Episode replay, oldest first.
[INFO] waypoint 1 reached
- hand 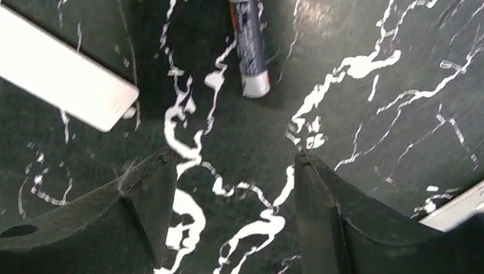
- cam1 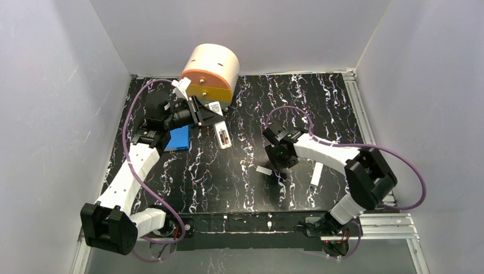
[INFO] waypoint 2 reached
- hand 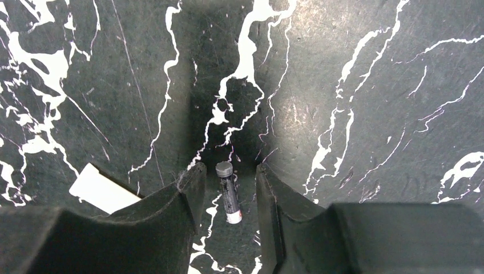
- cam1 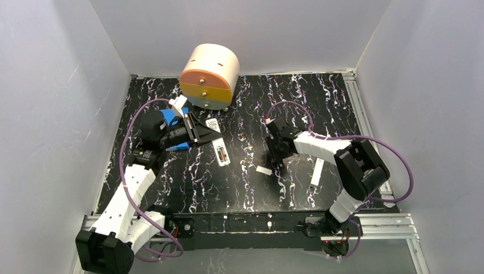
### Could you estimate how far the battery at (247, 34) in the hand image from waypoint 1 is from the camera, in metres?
approximately 0.135 m

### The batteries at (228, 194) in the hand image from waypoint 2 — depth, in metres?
approximately 0.154 m

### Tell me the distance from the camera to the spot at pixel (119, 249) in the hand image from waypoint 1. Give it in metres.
approximately 0.087 m

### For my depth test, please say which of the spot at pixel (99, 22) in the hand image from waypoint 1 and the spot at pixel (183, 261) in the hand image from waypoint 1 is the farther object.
the spot at pixel (183, 261) in the hand image from waypoint 1

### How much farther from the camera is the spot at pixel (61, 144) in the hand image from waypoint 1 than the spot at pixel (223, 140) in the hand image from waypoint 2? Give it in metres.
0.029 m

